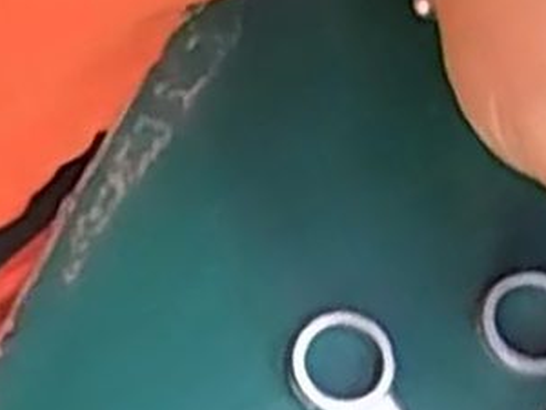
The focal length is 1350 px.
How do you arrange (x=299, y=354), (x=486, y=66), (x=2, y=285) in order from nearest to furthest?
1. (x=486, y=66)
2. (x=299, y=354)
3. (x=2, y=285)

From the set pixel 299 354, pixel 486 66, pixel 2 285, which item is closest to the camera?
pixel 486 66

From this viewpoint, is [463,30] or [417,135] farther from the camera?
[417,135]

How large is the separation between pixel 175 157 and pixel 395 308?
74 millimetres

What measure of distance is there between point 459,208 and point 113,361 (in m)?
0.10

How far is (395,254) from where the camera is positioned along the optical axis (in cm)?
35.8

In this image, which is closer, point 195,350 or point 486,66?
point 486,66

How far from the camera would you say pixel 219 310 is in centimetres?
35.7

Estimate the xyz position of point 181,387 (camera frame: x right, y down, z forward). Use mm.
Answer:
(-24, 47, 352)

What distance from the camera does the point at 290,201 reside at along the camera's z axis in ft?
1.20

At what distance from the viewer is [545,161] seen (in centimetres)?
26.6

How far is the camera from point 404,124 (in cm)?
37.3

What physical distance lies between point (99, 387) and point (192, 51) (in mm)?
96

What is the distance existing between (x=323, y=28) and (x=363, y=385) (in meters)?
0.10

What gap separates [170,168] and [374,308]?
6.9 centimetres

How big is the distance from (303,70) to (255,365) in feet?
0.28

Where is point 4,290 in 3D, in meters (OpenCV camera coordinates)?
(-0.080, 0.026, 0.399)

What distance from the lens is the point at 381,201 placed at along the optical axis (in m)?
0.36

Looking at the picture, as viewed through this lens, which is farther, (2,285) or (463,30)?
(2,285)

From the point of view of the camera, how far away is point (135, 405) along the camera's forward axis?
0.35 meters

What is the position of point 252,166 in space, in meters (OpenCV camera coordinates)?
(-0.006, -0.010, 0.369)

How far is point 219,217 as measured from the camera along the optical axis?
0.37 metres

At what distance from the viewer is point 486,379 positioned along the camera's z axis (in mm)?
351
